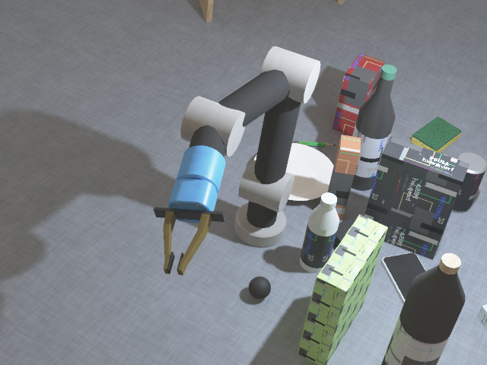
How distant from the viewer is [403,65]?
7.248 ft

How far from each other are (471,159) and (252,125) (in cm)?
50.7

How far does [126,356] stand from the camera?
147.7 centimetres

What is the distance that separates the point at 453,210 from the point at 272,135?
1.677 feet

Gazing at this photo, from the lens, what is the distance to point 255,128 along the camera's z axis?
196.4 cm

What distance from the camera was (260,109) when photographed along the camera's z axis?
4.715 ft

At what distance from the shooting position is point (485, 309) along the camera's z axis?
5.227 feet

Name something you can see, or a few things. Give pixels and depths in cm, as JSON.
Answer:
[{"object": "bottle", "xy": [374, 129], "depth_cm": 172.6}, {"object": "sponge", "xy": [436, 135], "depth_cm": 197.2}]

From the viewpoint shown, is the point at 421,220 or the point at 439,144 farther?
the point at 439,144

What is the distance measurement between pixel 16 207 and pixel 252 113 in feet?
1.888

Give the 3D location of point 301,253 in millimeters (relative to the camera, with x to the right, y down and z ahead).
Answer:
(115, 140, 1657)

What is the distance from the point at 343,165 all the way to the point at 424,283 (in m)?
0.406

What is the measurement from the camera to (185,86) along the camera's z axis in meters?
2.052

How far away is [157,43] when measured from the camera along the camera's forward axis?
216.9 cm

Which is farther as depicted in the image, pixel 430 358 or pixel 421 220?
pixel 421 220

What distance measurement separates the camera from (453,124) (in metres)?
2.050

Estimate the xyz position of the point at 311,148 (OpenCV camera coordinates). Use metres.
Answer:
(0.153, -0.076, 1.896)

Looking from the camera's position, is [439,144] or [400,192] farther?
[439,144]
